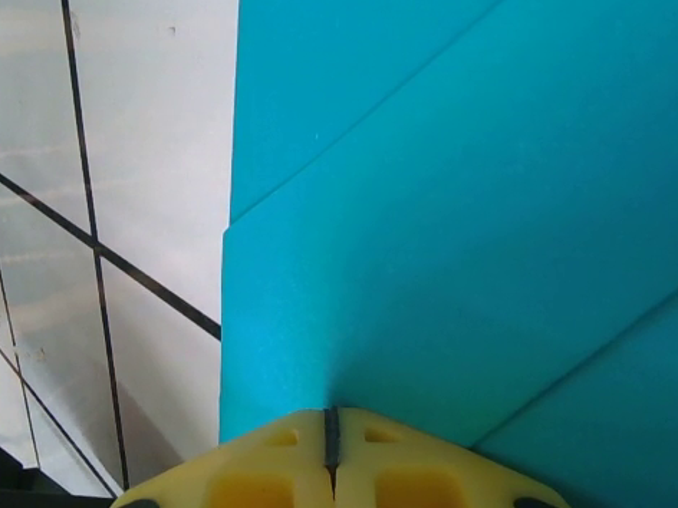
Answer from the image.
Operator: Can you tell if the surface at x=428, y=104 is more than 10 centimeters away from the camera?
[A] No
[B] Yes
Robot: A
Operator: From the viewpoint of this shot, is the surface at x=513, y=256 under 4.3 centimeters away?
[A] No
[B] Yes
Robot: A
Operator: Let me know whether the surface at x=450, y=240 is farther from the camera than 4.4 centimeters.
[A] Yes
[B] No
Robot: A
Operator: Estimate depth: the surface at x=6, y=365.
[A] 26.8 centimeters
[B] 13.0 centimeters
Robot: A
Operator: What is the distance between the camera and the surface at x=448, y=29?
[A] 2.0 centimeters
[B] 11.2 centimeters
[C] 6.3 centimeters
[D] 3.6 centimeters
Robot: C
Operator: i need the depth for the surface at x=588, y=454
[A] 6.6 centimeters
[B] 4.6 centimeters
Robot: A
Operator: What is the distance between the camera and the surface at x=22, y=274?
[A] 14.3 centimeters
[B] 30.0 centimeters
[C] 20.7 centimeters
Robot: C
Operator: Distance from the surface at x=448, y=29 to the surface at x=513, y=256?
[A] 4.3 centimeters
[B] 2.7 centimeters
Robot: B
